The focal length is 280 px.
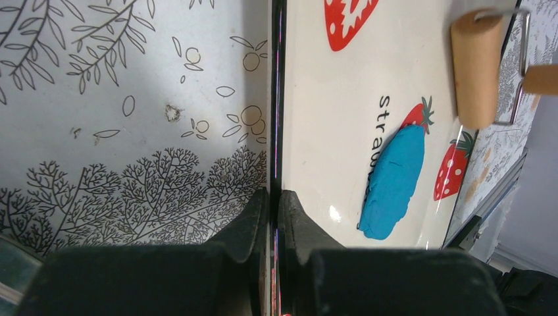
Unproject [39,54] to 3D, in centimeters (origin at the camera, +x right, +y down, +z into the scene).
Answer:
(-7.0, -3.1, 8.2)

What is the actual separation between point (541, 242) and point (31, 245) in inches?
33.61

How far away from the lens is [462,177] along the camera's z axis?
0.36m

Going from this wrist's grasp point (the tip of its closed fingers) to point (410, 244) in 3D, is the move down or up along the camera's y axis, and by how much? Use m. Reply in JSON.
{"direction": "down", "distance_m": 0.076}

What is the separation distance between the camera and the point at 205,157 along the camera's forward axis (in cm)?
12.6

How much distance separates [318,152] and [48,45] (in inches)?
5.03

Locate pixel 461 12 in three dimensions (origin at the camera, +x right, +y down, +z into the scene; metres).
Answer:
(0.141, -0.116, 0.218)

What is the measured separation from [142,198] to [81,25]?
0.210 feet

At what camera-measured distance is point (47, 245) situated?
0.10m

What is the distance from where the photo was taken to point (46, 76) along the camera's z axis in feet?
0.28

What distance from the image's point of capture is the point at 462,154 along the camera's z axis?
0.33 metres

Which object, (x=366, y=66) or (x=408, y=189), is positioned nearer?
(x=366, y=66)

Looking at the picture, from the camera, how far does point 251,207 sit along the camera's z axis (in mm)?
110

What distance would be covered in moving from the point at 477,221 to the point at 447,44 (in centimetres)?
36.5

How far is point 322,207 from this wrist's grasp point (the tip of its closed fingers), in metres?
0.05

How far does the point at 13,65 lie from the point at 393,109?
19.9 centimetres

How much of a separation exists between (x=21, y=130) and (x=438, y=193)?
1.156 ft

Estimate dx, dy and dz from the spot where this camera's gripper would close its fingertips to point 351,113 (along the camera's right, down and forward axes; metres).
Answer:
(0.046, -0.048, 0.025)

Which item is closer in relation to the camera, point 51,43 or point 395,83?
point 51,43

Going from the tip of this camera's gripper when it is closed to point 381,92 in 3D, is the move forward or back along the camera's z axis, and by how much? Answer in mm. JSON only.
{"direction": "forward", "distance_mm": 38}

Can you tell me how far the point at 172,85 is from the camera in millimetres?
107

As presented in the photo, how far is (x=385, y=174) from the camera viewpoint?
220 mm

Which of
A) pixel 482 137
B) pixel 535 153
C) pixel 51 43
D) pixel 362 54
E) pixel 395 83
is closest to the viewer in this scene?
pixel 51 43

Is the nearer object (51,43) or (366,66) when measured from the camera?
(51,43)

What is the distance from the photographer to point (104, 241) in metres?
0.11

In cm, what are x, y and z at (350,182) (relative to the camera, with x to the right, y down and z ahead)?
(4.9, 1.5, 20.0)

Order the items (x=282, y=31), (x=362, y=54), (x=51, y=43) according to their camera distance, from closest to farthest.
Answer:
(x=51, y=43) → (x=282, y=31) → (x=362, y=54)
